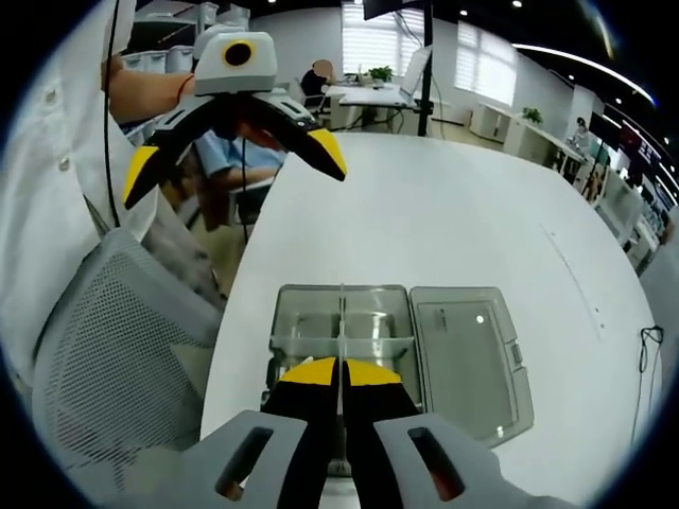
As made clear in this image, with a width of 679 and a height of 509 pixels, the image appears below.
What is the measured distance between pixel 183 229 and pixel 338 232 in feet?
0.91

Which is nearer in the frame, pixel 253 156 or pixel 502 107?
pixel 253 156

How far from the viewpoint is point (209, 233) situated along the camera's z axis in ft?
4.93

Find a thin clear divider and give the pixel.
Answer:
[342,317]

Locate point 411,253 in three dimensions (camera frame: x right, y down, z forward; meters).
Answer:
(0.093, -0.008, 0.286)

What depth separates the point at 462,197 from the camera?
0.38 meters

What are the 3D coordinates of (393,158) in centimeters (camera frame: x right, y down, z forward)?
(12.9, -24.7, 49.7)

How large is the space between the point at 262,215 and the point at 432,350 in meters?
0.31

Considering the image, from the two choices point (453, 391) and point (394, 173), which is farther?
point (394, 173)

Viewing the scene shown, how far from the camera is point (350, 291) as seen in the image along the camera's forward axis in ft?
0.65

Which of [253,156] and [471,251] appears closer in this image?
[471,251]

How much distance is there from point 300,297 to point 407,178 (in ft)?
1.15

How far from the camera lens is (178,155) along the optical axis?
12.9 cm

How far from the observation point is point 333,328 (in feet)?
0.71

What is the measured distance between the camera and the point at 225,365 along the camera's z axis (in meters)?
0.19

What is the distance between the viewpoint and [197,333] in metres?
0.20

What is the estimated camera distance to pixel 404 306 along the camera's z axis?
0.636 feet

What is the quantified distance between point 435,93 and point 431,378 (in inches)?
194.78
